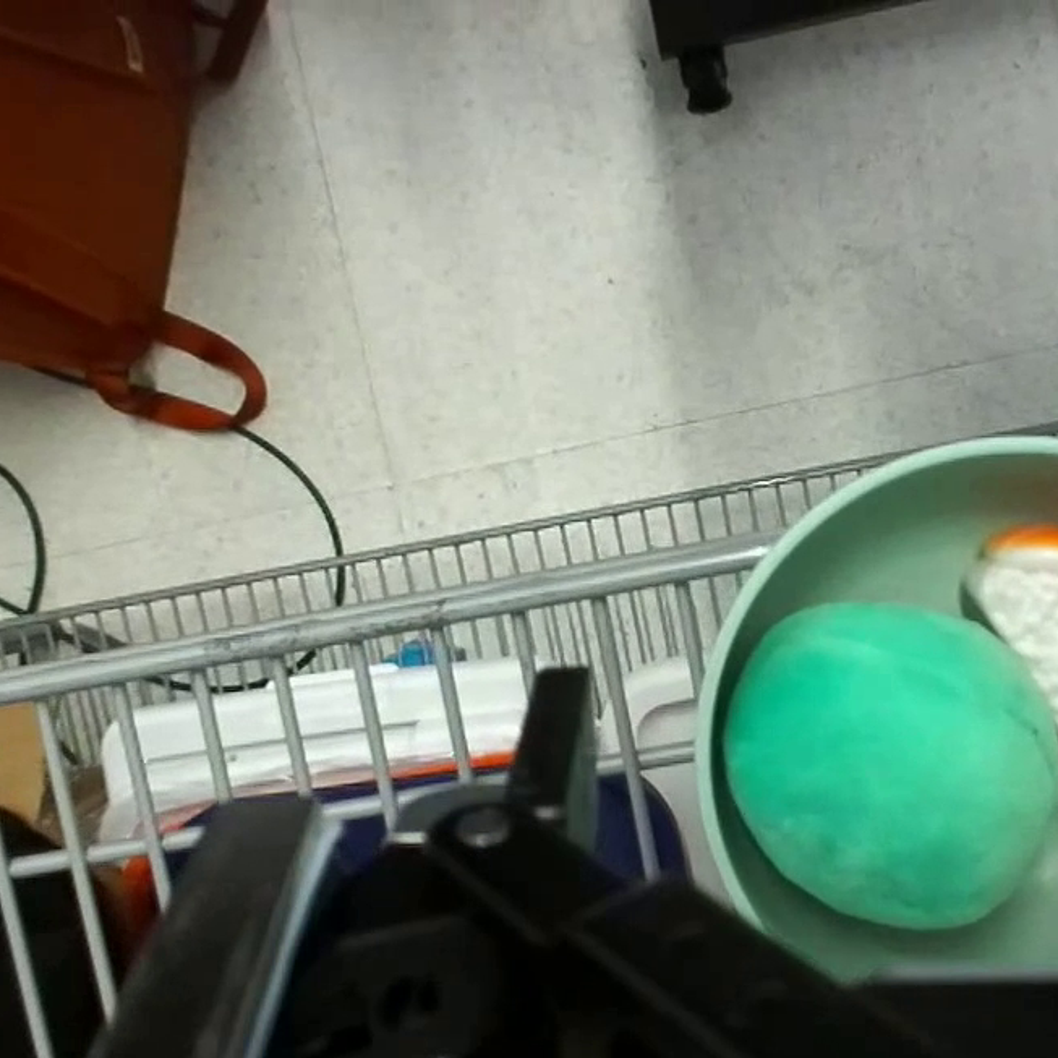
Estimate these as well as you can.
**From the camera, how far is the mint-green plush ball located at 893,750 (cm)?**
The camera sees the mint-green plush ball located at 893,750 at a depth of 21.0 cm.

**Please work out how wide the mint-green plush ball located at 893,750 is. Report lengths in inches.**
The real width of the mint-green plush ball located at 893,750 is roughly 2.5 in.

